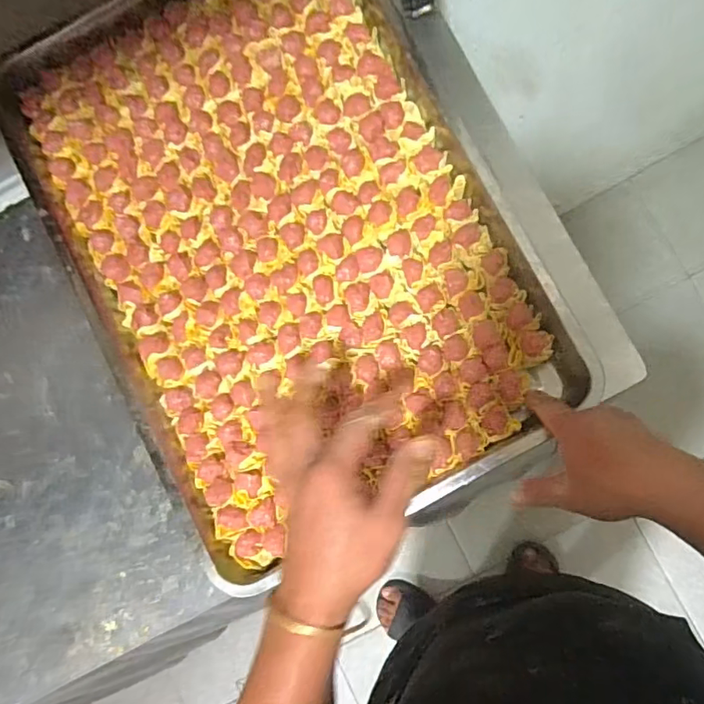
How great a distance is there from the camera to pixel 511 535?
3.804 feet

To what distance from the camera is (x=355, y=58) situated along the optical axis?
1.943 feet

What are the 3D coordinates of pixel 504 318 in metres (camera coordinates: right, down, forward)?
(0.141, -0.029, 0.493)

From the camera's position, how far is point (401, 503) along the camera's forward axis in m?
0.356

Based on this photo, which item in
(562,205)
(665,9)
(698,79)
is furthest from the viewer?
(562,205)

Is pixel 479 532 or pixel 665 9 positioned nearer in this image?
pixel 665 9

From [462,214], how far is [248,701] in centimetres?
43.2

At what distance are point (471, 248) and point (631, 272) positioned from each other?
0.872 meters

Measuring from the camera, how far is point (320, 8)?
614 mm

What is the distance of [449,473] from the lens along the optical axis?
0.461 m

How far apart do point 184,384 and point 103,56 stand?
35.0 cm

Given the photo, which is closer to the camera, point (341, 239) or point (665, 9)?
point (341, 239)

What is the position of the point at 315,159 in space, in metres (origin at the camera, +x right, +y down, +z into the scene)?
(-0.028, -0.178, 0.577)

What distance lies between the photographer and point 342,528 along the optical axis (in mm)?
341

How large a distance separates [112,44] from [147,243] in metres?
0.211

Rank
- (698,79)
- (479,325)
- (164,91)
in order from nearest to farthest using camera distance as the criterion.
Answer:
(479,325)
(164,91)
(698,79)

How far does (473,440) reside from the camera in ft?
1.530

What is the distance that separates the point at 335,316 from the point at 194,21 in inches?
13.32

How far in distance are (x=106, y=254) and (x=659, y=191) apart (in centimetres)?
126.5

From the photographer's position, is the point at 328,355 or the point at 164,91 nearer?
the point at 328,355

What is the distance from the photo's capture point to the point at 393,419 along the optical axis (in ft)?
1.604

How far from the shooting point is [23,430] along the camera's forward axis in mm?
624

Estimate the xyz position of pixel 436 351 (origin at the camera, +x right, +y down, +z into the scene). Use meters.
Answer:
(0.079, 0.002, 0.497)
